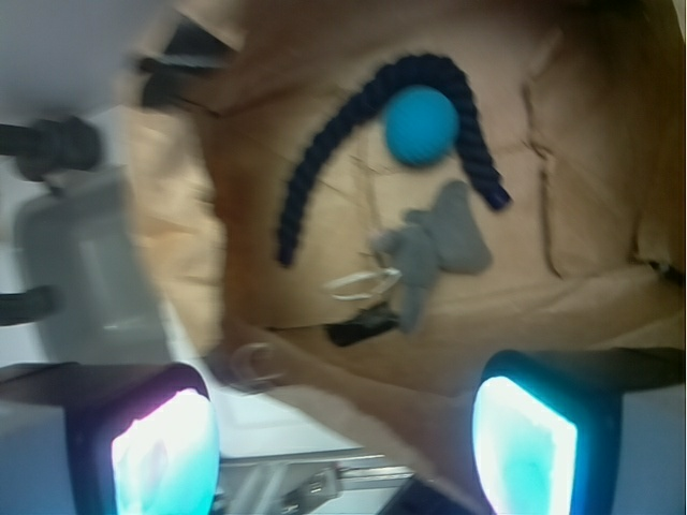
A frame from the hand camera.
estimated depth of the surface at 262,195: 0.234 m.
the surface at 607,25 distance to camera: 0.171 m.
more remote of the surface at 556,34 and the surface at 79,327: The surface at 79,327.
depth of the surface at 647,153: 0.176 m.
